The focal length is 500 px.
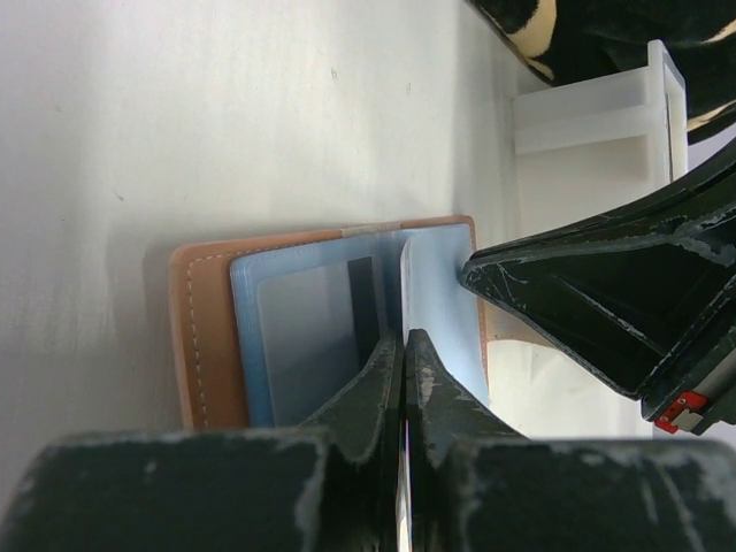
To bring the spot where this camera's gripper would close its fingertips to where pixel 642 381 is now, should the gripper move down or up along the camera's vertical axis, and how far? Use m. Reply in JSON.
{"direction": "down", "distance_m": 0.019}

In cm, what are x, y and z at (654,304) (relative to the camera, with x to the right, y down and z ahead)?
(10.2, 1.0, 16.7)

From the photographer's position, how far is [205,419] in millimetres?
110

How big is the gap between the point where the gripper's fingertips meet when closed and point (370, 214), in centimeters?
4.9

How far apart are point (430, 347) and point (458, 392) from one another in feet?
0.10

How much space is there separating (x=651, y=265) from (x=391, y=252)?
0.09 m

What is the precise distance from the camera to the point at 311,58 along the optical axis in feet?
0.50

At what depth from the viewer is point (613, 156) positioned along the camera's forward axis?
0.24 meters

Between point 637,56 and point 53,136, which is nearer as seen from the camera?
point 53,136

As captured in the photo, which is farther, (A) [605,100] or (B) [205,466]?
(A) [605,100]

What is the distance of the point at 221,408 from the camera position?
0.367 ft

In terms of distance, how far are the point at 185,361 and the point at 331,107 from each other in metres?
0.09

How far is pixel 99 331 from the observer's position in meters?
0.10

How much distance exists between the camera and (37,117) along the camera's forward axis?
9.7 centimetres

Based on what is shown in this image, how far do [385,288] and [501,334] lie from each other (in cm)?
10.9

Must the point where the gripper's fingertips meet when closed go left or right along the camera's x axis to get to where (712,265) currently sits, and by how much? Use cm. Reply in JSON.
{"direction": "right", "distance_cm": 9.8}

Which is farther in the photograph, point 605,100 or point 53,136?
point 605,100

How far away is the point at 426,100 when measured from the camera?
203mm

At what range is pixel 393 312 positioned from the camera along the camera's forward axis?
16.6 centimetres

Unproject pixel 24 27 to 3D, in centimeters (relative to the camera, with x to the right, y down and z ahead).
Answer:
(-6.2, -4.5, 9.6)

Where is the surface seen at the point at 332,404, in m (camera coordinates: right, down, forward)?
(-0.006, 0.023, 0.089)

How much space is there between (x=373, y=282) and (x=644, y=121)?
16.7 cm

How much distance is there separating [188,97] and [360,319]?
74 mm

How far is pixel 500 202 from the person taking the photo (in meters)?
0.26

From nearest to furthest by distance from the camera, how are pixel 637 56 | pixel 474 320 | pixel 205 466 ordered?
pixel 205 466, pixel 474 320, pixel 637 56

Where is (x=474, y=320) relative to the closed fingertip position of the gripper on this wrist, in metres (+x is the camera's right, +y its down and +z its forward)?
(0.036, 0.000, 0.068)

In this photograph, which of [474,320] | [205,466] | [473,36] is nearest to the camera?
[205,466]
